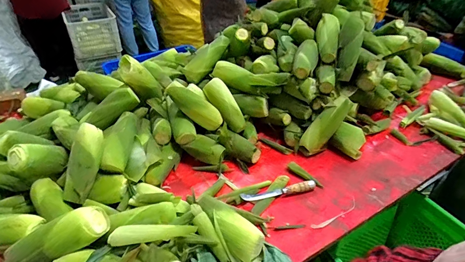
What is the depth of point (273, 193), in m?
0.77
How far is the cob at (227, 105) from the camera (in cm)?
94.8
